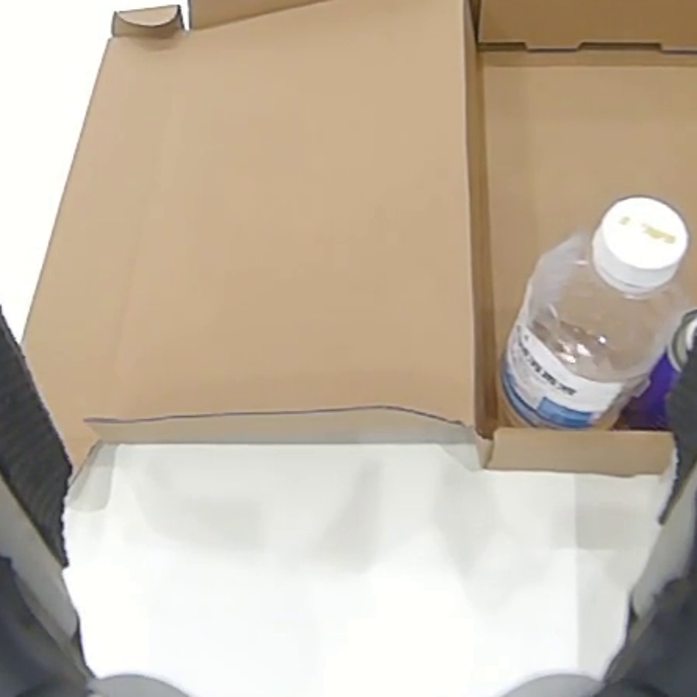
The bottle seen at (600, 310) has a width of 59 mm.
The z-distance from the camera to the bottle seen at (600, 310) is 288 mm.
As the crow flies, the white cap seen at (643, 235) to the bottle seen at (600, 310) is 39 mm.
